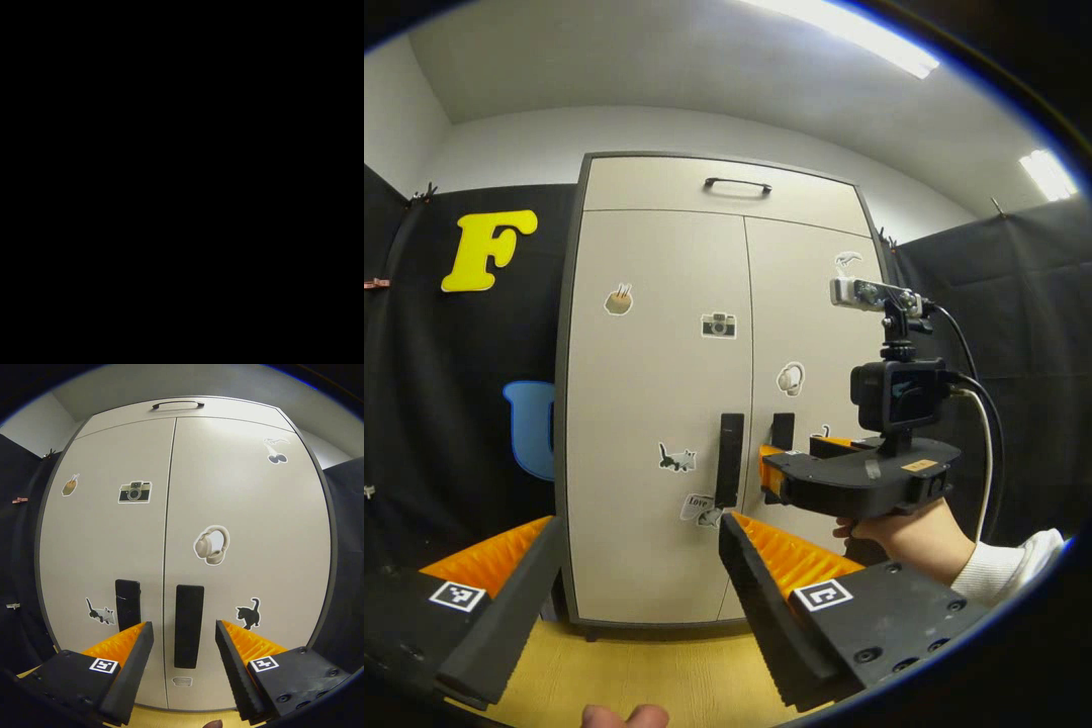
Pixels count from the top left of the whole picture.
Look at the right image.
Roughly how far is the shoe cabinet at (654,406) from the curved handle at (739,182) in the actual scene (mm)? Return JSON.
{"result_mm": 434}
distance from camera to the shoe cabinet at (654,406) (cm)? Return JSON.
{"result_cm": 40.6}
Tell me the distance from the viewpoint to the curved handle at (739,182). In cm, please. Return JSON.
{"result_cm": 47.4}
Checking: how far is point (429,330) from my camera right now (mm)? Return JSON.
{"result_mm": 599}
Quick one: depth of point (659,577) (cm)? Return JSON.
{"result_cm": 39.7}
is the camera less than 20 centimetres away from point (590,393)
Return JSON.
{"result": false}
